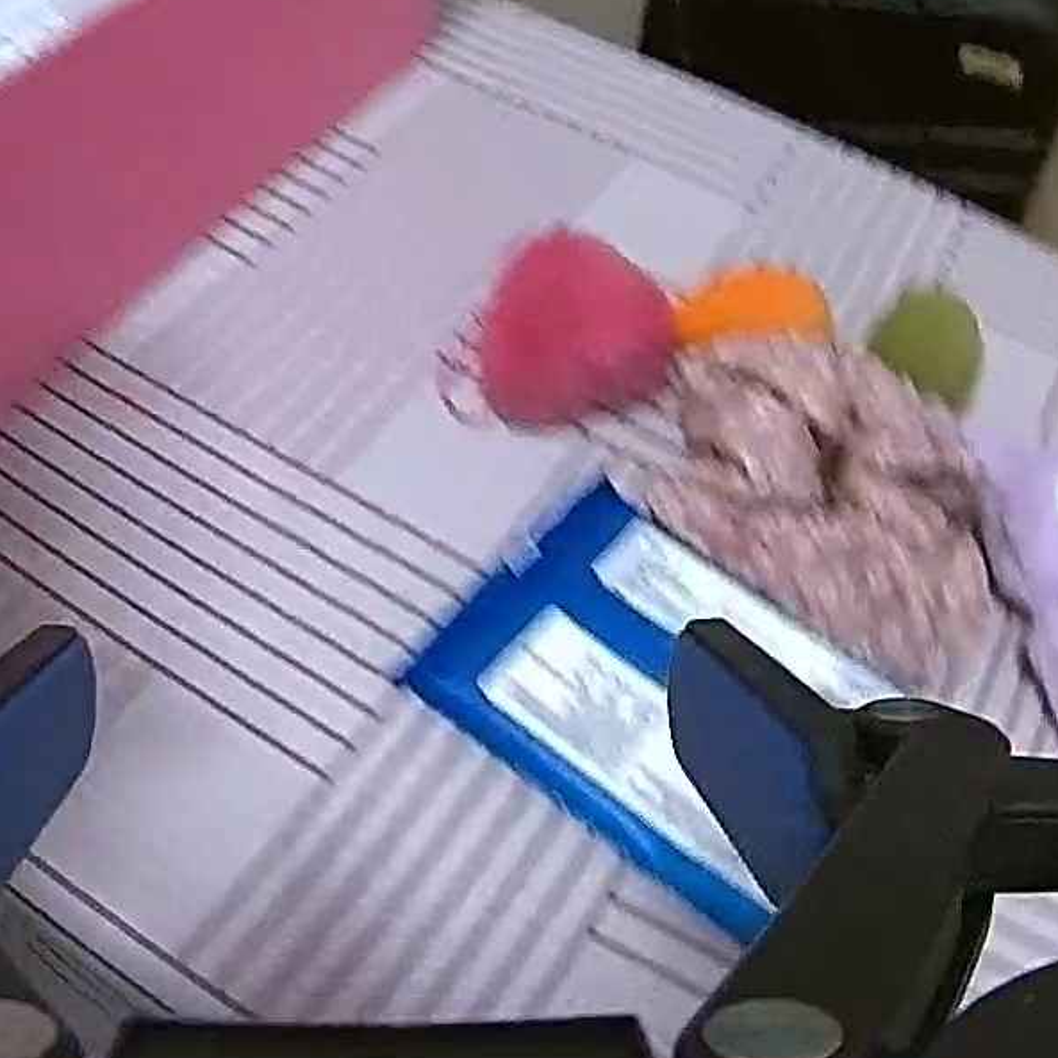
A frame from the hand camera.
Does the fuzzy pink pom-pom @ (578, 327) have a width larger than 10 cm? Reply YES or NO.
=> NO
Where along the depth axis is the fuzzy pink pom-pom @ (578, 327), counting from the camera?
=> 36.6 cm
